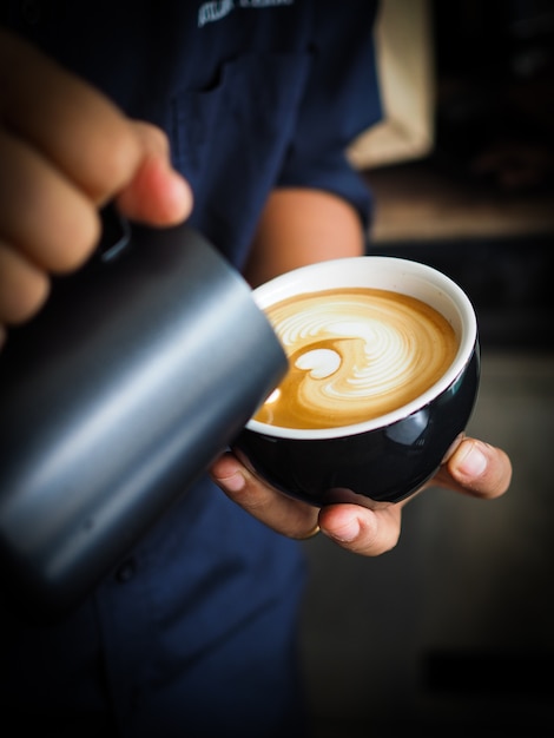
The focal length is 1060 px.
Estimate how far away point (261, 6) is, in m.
0.611
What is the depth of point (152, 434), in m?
0.379
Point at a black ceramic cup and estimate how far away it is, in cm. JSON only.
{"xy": [388, 435], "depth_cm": 43.2}
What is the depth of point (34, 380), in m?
0.363
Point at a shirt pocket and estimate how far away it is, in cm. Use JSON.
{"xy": [237, 139], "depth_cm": 63.0}
